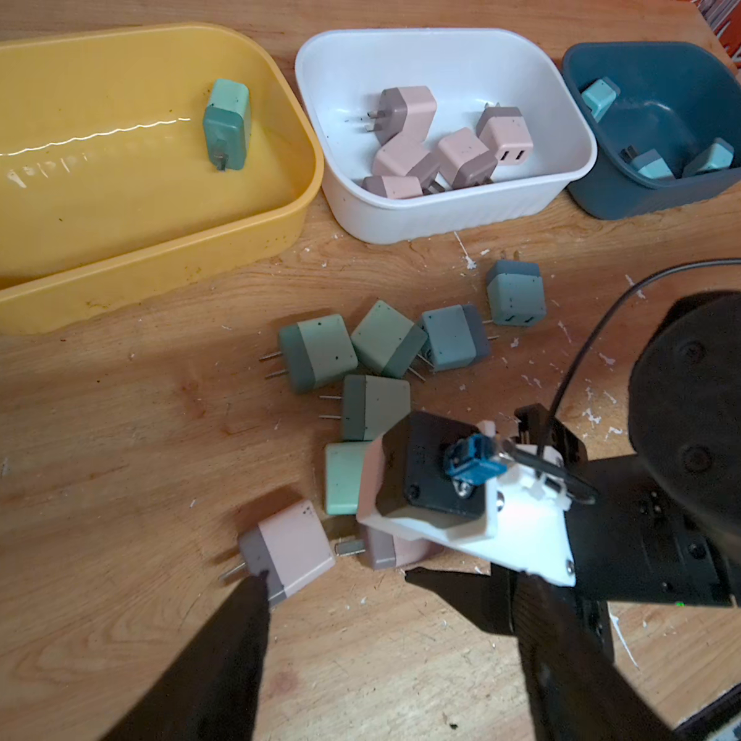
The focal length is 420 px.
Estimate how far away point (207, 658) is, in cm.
6.9
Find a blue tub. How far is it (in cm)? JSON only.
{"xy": [642, 199], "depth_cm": 38.0}
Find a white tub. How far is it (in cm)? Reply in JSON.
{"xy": [449, 218], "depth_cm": 33.8}
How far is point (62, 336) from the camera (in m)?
0.27
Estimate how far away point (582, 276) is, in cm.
39.4
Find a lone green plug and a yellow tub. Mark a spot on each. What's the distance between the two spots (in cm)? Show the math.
Lone green plug: pixel (228, 124), depth: about 30.3 cm
Yellow tub: pixel (77, 302), depth: about 24.5 cm
Offset across the image: about 14.5 cm
Depth offset = 30.3 - 24.5 = 5.8 cm
Distance = sqrt(offset across the image^2 + depth offset^2) = sqrt(14.5^2 + 5.8^2) = 15.6 cm
